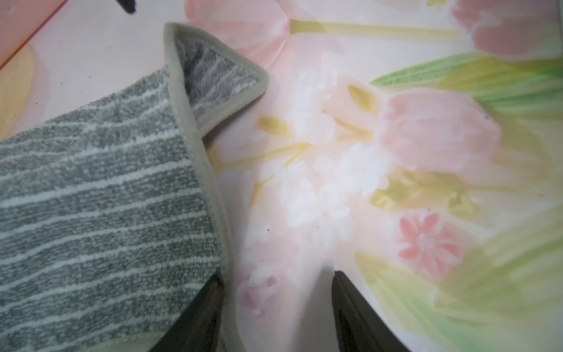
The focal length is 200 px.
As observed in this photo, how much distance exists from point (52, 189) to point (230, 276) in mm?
92

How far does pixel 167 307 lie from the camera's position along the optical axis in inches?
3.95

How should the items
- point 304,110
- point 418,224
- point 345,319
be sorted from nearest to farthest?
1. point 345,319
2. point 418,224
3. point 304,110

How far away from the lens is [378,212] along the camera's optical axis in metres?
0.103

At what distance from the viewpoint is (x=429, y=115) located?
11.3cm

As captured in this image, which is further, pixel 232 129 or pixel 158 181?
pixel 232 129

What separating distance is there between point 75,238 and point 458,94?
222mm

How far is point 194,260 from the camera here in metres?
0.101

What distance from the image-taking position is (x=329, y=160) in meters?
0.113

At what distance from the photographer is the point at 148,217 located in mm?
100

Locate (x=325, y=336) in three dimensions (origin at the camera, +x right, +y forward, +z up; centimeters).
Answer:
(2.2, 9.2, -7.2)

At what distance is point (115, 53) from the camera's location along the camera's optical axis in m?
0.159

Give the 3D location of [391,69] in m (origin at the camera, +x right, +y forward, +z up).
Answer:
(0.071, 0.123, 0.060)

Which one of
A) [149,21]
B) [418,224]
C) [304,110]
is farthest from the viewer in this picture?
[149,21]

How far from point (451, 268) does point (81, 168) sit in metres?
0.179

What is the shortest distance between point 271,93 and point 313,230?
0.084 m

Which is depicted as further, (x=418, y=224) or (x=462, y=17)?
(x=462, y=17)

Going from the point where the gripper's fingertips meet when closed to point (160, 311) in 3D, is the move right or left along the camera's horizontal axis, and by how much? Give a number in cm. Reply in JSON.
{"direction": "left", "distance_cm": 6.0}

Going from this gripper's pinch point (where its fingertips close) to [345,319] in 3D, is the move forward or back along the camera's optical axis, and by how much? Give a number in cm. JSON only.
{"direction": "back", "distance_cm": 1.7}

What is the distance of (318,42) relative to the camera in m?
0.135

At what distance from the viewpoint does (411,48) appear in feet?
0.410

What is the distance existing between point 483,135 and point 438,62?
4.9 cm

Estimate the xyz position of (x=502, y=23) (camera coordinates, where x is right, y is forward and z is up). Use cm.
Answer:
(13.8, 12.1, 8.6)

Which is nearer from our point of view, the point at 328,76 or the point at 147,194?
the point at 147,194

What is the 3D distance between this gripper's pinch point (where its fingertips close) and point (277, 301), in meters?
0.011

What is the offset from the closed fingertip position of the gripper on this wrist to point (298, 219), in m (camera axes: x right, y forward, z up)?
(0.010, 0.012, 0.026)

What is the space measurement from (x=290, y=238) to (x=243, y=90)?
0.305ft
